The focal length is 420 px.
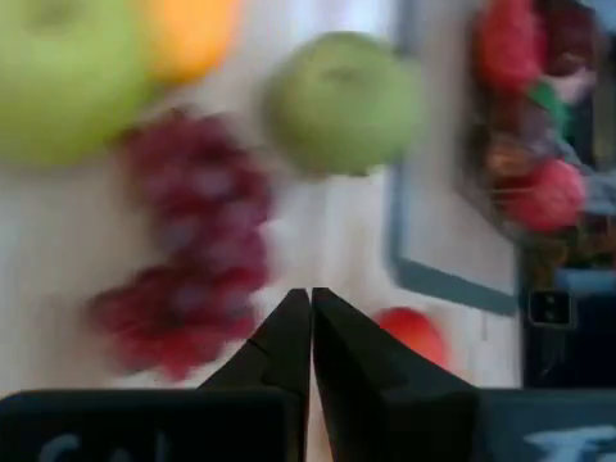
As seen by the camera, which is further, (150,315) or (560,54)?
(560,54)

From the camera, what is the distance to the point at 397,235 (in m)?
0.339

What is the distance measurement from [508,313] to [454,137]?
0.702 ft

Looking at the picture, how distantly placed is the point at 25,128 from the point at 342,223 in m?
0.210

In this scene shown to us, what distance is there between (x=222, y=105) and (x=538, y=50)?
1.264 ft

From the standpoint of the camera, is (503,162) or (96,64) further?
(503,162)

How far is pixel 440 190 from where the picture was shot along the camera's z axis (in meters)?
0.402

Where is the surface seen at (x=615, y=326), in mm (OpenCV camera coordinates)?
(333, 104, 480)

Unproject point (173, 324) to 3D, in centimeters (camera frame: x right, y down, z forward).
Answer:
(-5.4, 3.7, 16.1)

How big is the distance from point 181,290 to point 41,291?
54mm

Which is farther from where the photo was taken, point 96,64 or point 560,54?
point 560,54

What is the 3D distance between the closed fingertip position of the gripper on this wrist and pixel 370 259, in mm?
205

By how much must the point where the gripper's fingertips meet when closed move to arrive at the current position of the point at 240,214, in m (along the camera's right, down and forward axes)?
(-0.028, -0.027, 0.058)

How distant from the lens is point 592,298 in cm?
49.8

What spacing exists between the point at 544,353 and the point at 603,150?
0.243 metres

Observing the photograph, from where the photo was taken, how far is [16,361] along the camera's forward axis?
0.142 meters

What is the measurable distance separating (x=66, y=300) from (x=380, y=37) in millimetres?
311

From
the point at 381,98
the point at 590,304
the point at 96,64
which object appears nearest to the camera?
the point at 96,64

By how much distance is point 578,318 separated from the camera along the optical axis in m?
0.499

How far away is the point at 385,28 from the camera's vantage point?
35.9 cm

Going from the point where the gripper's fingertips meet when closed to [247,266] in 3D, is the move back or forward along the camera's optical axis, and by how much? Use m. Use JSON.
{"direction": "forward", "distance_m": 0.057}

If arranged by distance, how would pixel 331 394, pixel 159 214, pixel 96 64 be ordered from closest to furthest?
1. pixel 331 394
2. pixel 96 64
3. pixel 159 214

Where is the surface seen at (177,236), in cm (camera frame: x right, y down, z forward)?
(-5.0, 0.2, 15.5)

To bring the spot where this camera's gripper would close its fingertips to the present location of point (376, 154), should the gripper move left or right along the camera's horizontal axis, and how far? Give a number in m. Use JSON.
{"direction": "right", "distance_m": 0.039}

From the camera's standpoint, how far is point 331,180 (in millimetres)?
286

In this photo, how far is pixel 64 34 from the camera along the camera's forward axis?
0.379 ft

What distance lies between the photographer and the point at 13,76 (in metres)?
0.101
